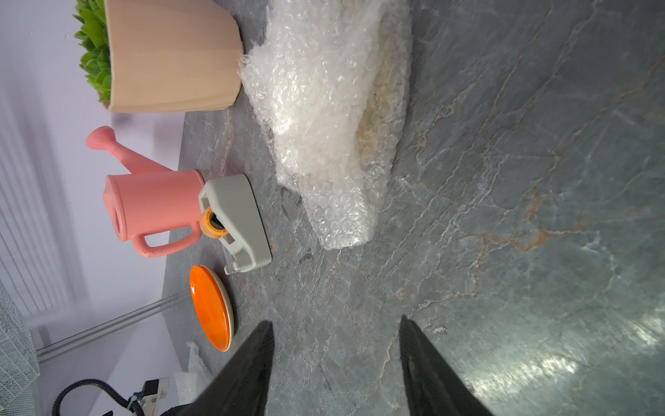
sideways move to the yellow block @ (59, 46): yellow block not visible
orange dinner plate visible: yes
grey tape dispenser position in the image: (238, 219)
